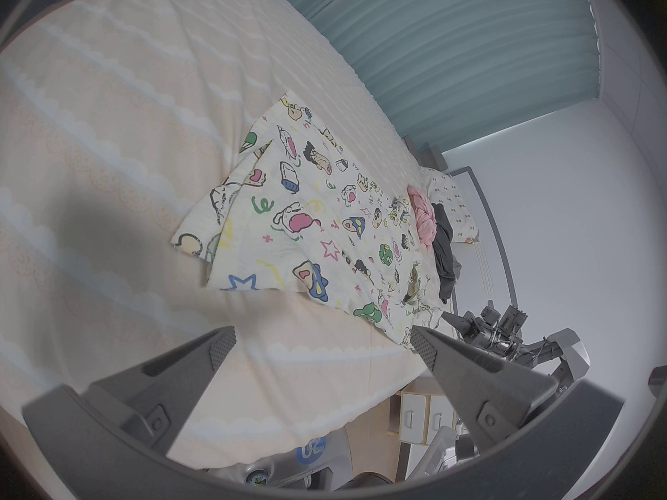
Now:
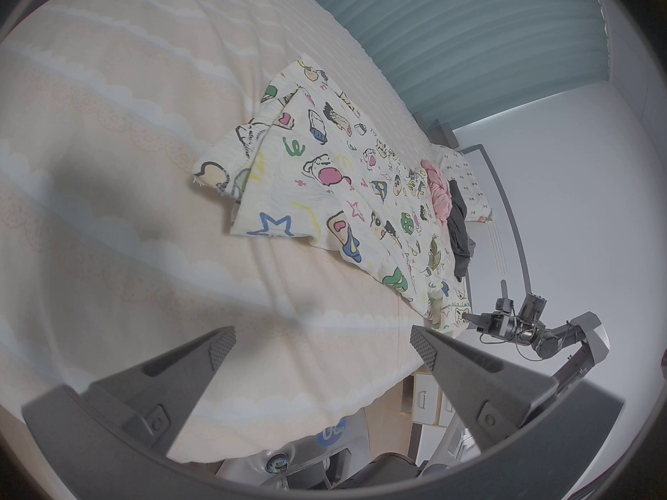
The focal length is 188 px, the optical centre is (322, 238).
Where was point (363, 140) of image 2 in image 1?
[344, 176]
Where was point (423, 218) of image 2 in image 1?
[404, 246]
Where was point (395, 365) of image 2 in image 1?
[367, 392]
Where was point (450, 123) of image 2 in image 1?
[440, 145]
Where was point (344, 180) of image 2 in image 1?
[316, 223]
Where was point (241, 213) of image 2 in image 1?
[213, 274]
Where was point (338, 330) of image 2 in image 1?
[305, 364]
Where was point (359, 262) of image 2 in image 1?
[326, 301]
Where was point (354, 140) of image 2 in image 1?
[334, 178]
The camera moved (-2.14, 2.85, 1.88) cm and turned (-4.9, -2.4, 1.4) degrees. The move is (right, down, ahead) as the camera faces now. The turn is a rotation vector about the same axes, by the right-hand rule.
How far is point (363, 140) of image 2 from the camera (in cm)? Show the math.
Same point in image 1: (344, 176)
Lens distortion: too large to triangulate
Estimated depth ≈ 29.7 cm
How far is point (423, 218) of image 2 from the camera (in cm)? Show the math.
Same point in image 1: (404, 246)
Lens distortion: too large to triangulate
Estimated depth ≈ 44.2 cm
